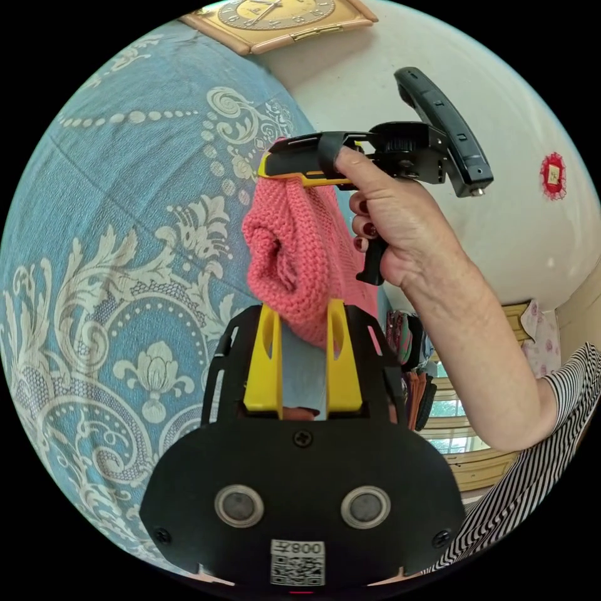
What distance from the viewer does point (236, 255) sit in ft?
0.621

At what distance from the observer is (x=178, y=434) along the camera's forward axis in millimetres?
110

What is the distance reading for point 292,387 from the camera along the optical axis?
253mm

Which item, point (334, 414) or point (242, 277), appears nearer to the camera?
point (334, 414)

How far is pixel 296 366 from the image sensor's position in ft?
0.869

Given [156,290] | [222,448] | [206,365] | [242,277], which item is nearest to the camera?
[222,448]

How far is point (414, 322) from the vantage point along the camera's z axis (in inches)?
51.25

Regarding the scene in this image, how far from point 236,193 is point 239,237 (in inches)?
2.35

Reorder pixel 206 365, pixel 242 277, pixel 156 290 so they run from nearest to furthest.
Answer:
pixel 156 290 → pixel 206 365 → pixel 242 277

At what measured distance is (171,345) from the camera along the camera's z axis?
0.123 m

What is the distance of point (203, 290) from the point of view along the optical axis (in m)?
0.154

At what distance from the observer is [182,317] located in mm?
134

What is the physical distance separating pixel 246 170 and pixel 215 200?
85 millimetres

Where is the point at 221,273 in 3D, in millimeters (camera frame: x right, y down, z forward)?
(-84, -34, 171)

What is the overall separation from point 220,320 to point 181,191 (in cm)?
13.7

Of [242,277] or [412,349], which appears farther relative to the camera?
[412,349]

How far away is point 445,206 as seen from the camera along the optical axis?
585mm

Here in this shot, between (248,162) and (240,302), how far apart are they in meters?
0.205

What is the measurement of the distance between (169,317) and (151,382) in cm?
5.7

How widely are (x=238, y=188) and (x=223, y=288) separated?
5.25 inches

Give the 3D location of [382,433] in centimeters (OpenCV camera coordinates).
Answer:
(2.7, 4.3, 4.7)

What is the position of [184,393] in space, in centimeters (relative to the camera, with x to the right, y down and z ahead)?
(-10.5, 7.9, 12.6)

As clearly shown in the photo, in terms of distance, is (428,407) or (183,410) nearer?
(183,410)
